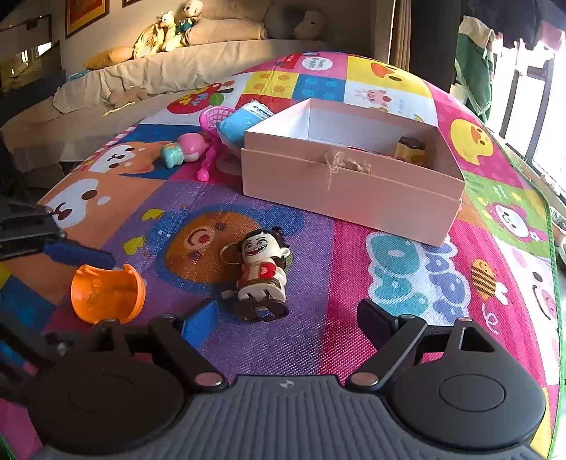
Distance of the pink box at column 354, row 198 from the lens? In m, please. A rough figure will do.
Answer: 0.22
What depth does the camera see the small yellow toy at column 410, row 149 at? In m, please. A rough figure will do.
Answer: 0.30
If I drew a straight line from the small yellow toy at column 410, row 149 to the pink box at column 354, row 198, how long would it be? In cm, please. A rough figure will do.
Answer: 15
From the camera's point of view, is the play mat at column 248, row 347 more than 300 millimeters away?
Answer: No
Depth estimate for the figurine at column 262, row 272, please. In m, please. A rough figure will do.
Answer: 0.15
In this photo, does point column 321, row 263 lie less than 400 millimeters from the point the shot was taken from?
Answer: Yes
